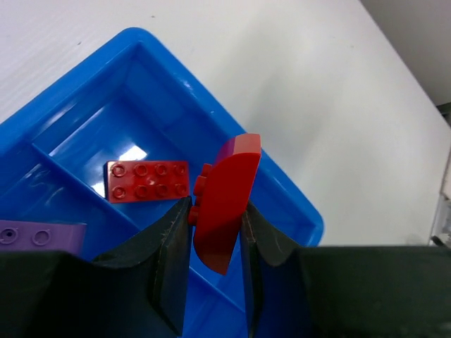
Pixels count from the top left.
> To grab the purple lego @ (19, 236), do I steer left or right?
My answer: left.
